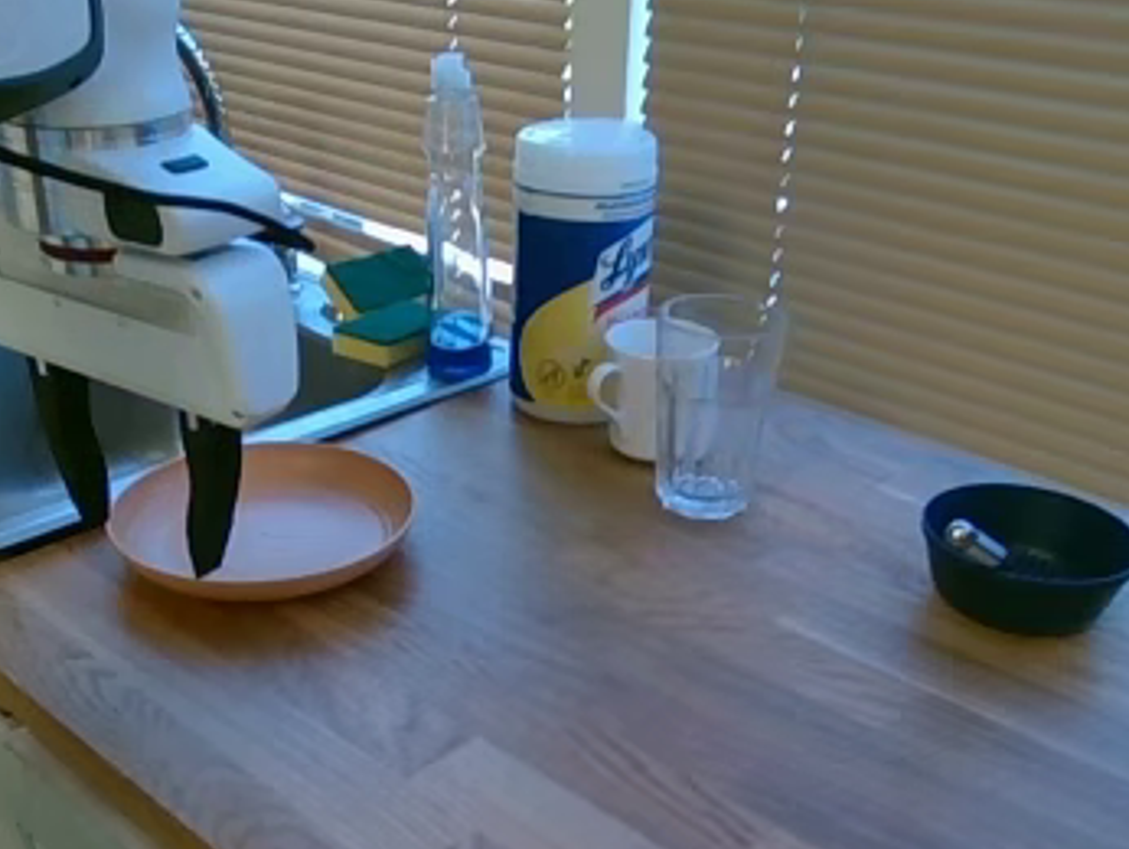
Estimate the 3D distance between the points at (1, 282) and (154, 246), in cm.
14.1
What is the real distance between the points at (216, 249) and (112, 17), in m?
0.095
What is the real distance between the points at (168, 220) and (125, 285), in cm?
6.9
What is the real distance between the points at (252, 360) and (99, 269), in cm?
9.5
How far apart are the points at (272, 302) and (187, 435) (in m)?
0.087
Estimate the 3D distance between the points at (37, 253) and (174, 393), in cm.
10.0
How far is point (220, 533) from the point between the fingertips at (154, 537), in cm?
5.4
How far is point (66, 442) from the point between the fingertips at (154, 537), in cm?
6.6
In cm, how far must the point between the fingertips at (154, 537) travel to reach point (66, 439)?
6.7
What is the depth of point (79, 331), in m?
0.613
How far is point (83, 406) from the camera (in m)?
0.666
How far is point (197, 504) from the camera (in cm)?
63.0
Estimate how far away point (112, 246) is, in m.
0.571
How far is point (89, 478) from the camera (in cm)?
68.5
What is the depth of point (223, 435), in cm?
61.4
